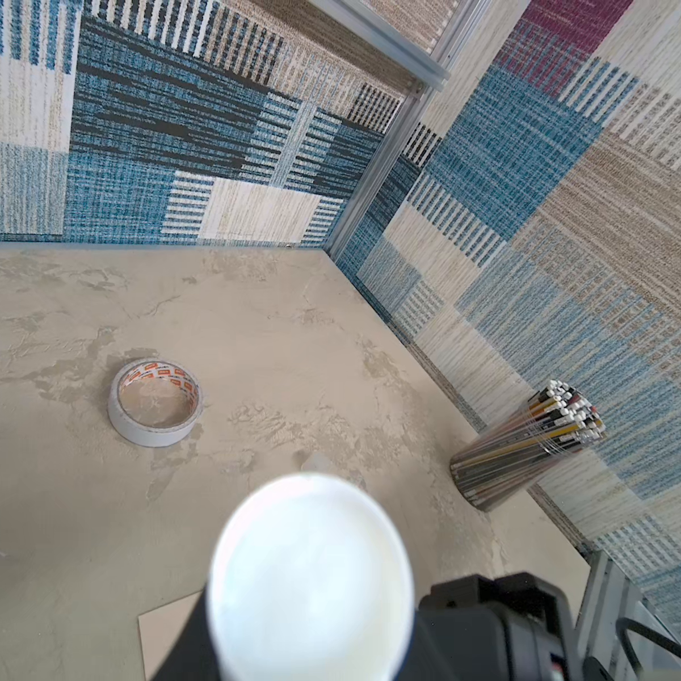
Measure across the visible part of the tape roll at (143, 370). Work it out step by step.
Actual span ≈ 9.3 cm
Opposite edges: (130, 440), (177, 364)
Apparent span = √((177 - 130)² + (440 - 364)²) = 89 px
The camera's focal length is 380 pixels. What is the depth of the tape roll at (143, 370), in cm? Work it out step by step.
Distance from the camera = focal length × actual span / apparent span = 380 × 9.3 / 89 = 39.7 cm
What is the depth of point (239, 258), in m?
0.680
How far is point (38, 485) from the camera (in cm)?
31.5
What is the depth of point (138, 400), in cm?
40.7
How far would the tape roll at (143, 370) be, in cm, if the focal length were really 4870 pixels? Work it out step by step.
Distance from the camera = focal length × actual span / apparent span = 4870 × 9.3 / 89 = 508.9 cm
